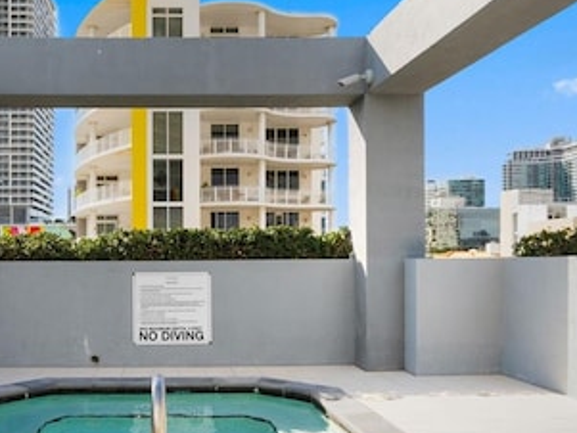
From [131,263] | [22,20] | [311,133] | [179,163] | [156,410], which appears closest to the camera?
[156,410]

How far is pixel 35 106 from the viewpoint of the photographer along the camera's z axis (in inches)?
333

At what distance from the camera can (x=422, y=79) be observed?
846cm

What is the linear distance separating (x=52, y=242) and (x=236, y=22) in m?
19.9

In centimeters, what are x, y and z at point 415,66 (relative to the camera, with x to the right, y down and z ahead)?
(148, -183, 785)

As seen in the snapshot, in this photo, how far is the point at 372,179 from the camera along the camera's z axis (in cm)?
894

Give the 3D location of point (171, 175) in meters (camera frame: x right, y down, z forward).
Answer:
(-4.98, -1.74, 24.54)

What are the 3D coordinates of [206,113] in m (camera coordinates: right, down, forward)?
(-3.63, -4.40, 25.45)

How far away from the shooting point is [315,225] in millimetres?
29391

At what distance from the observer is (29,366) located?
8.14m

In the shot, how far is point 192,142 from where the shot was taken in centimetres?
2467

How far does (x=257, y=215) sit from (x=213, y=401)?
19.6 m

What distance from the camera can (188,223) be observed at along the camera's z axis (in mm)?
24594

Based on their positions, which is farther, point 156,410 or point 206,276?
point 206,276

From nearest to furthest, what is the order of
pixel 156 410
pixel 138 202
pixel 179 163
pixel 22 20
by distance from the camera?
1. pixel 156 410
2. pixel 138 202
3. pixel 179 163
4. pixel 22 20

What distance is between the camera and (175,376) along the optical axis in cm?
789

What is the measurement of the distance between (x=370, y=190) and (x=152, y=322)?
377 cm

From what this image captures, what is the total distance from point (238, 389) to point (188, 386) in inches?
26.0

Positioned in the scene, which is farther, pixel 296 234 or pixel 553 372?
pixel 296 234

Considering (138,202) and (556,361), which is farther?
(138,202)

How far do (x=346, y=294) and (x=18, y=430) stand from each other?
526 centimetres

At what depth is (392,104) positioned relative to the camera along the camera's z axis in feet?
29.8

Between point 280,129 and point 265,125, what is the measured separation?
50.1 inches
